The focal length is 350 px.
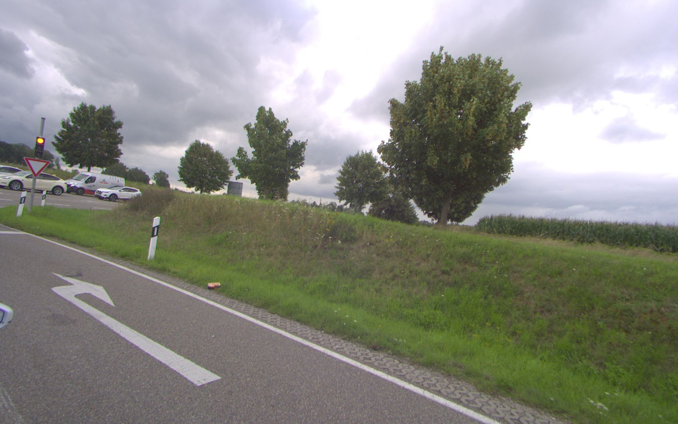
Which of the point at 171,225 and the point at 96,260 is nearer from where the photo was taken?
the point at 96,260

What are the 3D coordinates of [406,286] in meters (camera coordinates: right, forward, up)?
(1.37, 7.25, -1.30)

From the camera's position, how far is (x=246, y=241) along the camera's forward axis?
35.1 feet

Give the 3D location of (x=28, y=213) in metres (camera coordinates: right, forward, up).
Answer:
(-12.48, 13.91, 0.29)

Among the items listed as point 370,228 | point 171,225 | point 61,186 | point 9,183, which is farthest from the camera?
point 61,186

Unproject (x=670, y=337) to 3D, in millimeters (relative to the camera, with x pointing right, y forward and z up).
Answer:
(4603, 4868, -1565)

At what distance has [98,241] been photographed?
9.38 meters

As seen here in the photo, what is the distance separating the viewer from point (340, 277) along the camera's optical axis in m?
7.96

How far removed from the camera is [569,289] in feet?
19.7

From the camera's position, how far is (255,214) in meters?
12.3

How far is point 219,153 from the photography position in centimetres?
6262

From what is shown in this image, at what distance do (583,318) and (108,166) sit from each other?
183ft

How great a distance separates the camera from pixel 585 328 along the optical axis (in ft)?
17.2

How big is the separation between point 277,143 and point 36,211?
11.5 m

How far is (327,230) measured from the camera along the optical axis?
9930 millimetres

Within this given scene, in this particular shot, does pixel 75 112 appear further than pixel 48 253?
Yes

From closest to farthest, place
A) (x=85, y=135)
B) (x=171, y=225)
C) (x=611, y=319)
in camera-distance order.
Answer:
(x=611, y=319) < (x=171, y=225) < (x=85, y=135)

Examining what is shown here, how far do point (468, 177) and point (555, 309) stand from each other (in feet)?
47.5

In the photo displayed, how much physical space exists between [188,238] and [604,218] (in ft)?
85.0

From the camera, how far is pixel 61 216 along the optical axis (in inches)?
609

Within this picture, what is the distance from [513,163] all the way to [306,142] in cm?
1224

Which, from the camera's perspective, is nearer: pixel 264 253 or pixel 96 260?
pixel 96 260

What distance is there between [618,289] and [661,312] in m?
0.63
